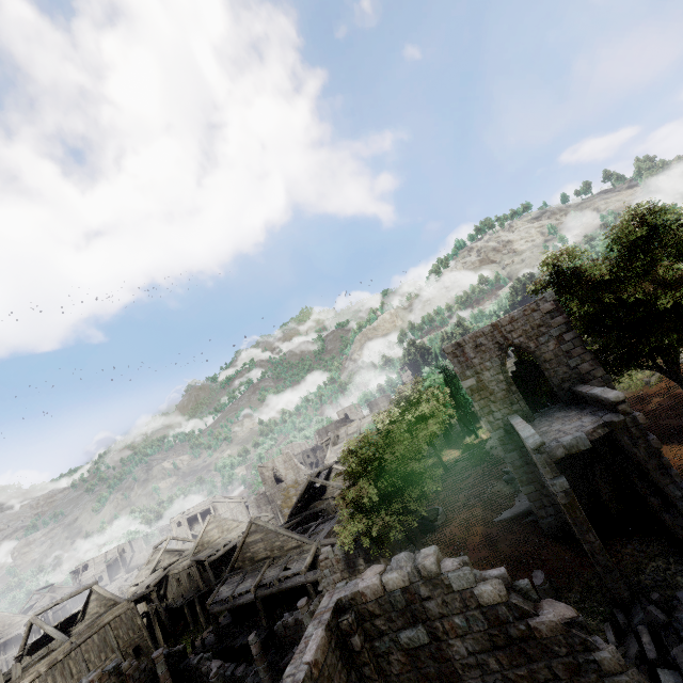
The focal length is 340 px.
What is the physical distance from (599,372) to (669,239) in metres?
7.05

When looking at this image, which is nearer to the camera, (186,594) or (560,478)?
(560,478)

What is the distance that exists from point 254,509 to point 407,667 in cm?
5850

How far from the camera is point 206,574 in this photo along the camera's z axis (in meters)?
38.5

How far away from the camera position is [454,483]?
87.4ft

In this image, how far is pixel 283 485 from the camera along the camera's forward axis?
57.3 meters

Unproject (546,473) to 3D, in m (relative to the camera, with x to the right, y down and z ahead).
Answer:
(7.06, 4.53, 11.74)

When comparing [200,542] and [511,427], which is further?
[200,542]

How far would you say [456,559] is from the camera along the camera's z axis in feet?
27.1

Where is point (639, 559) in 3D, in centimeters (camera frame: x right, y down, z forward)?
(1153, 844, 1320)

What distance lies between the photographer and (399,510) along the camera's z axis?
61.9 ft

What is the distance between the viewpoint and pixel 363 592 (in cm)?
859

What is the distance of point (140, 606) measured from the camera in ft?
139

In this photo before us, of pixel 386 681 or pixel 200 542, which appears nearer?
pixel 386 681

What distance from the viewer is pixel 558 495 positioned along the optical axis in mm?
11445

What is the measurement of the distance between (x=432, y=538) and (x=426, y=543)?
0.54 meters

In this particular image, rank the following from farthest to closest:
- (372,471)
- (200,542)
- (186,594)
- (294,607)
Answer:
(200,542), (186,594), (294,607), (372,471)

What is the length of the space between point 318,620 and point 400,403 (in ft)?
74.2

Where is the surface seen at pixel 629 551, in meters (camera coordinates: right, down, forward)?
(11.54, 8.41, 13.70)

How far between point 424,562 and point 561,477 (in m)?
6.42

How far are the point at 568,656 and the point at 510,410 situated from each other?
11.4 metres

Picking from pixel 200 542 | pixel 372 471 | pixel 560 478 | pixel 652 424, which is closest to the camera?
pixel 560 478

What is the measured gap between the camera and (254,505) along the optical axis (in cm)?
5997
